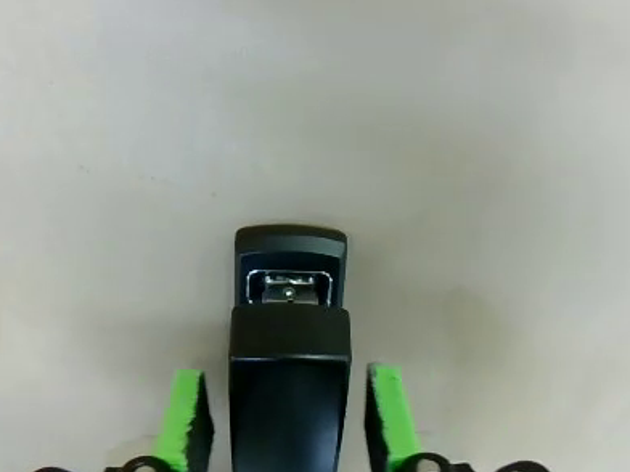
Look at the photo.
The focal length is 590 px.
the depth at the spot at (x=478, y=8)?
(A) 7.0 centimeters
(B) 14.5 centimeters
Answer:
B
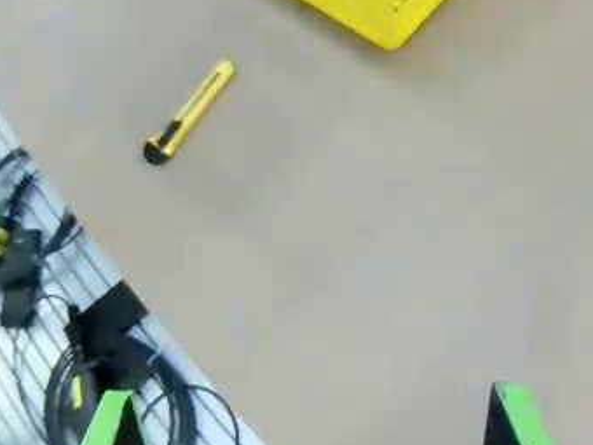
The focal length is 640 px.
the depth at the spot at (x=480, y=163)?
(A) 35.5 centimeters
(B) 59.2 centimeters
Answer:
B
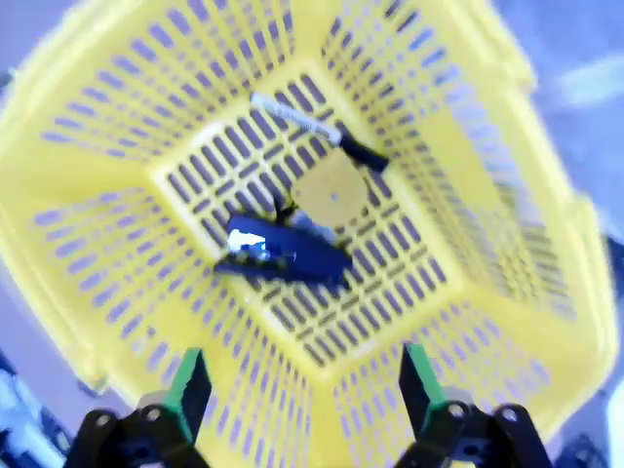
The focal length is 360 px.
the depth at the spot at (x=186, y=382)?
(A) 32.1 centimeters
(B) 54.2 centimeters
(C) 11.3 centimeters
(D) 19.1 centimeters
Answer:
C
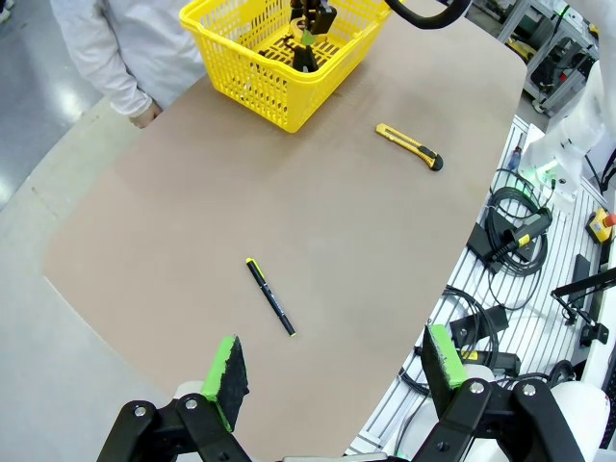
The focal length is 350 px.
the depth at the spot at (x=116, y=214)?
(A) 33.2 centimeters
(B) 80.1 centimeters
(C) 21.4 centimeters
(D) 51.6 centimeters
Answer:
D
